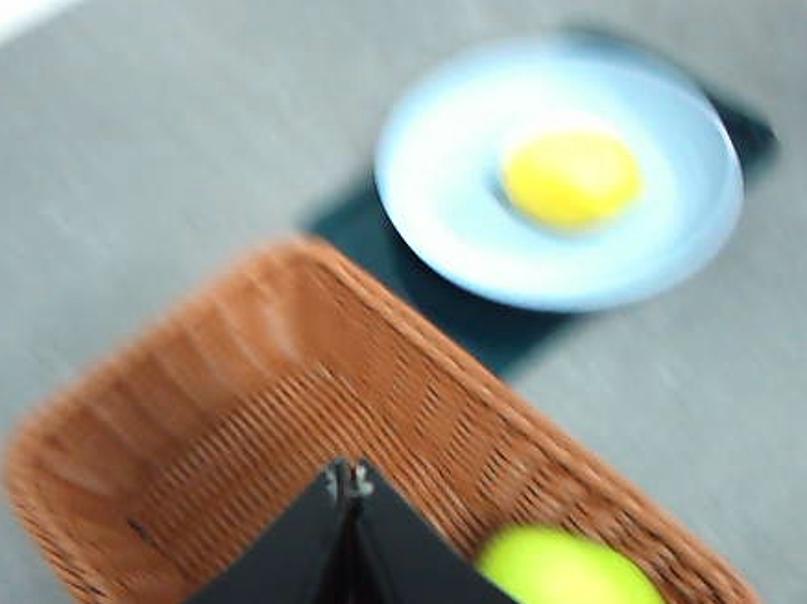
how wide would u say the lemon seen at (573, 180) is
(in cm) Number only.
7.3

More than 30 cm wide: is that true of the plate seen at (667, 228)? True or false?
false

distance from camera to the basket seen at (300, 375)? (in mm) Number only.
459

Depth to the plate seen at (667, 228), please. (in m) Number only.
0.482

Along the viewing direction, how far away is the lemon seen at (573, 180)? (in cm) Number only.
46.0

